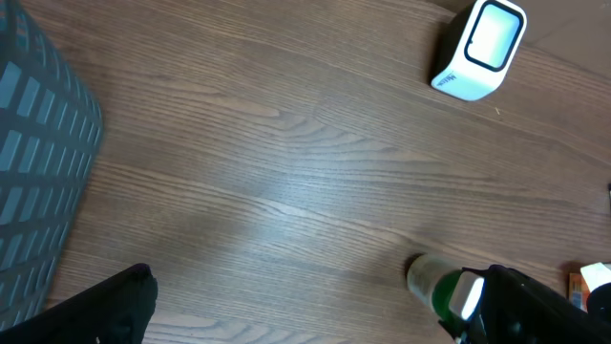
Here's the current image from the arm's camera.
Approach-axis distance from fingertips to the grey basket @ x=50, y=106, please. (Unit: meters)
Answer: 0.153
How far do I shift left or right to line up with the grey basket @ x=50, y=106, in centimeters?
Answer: 18.9 to the left
